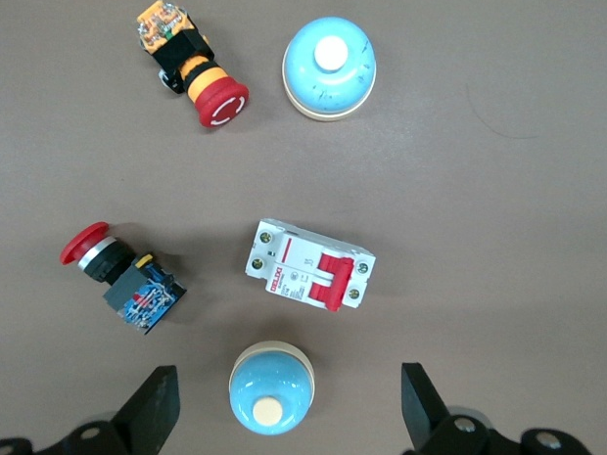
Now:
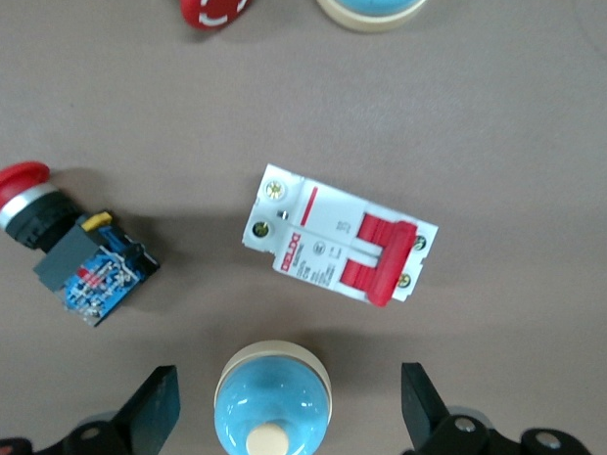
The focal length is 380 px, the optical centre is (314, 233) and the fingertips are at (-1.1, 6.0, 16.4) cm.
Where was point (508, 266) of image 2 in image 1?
[436, 278]
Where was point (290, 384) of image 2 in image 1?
[281, 370]
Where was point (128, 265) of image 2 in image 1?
[167, 290]
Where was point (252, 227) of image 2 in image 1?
[251, 262]
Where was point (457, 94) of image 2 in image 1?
[393, 160]
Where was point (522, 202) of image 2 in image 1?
[444, 232]
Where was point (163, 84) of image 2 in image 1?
[185, 163]
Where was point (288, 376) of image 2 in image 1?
[280, 364]
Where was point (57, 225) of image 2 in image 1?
[118, 265]
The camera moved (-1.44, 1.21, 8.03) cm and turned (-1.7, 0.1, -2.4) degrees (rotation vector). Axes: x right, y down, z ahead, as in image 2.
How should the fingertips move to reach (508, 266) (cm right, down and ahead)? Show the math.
In image 1: (436, 278)
Lens distortion: small
Without the rotation = (436, 278) rotated by (1.7, -0.1, 2.4) degrees = (433, 272)
Shift in x = 433 - 508 = -75 px
Pixels from centre = 433 - 314 = 119 px
Depth = (focal length × move right - pixels from centre × move ahead) / shift = (380 × (-1.44) - 119 × 8.03) / (-75) = (-547.2 - 955.57) / (-75) = -1502.77 / (-75) = 20.0 cm
Right of the camera = (x - centre x) × depth / focal length = (508 - 314) × 20.0 / 380 = 10.2 cm
Down from the camera = (y - centre y) × depth / focal length = (266 - 233) × 20.0 / 380 = 1.7 cm
From the fingertips = (right, down, depth) - fingertips = (10.2, 1.7, 20.0) - (-1.1, 6.0, 16.4) = (11.3, -4.3, 3.6) cm
Would the fingertips close on that exact spot? no
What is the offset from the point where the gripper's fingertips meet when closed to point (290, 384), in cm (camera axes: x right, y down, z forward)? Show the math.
In image 1: (281, 370)
Lens distortion: small
Without the rotation = (281, 370) rotated by (1.7, -0.1, 2.4) degrees = (275, 356)
Shift in y = 356 - 384 = -28 px
Pixels from centre = 356 - 233 = 123 px
Depth = (focal length × move down - pixels from centre × move ahead) / shift = (380 × 1.21 - 123 × 8.03) / (-28) = (459.8 - 987.69) / (-28) = -527.89 / (-28) = 18.9 cm
Right of the camera = (x - centre x) × depth / focal length = (290 - 314) × 18.9 / 380 = -1.2 cm
Down from the camera = (y - centre y) × depth / focal length = (384 - 233) × 18.9 / 380 = 7.5 cm
From the fingertips = (right, down, depth) - fingertips = (-1.2, 7.5, 18.9) - (-1.1, 6.0, 16.4) = (-0.1, 1.5, 2.5) cm
Would the fingertips close on that exact spot? no
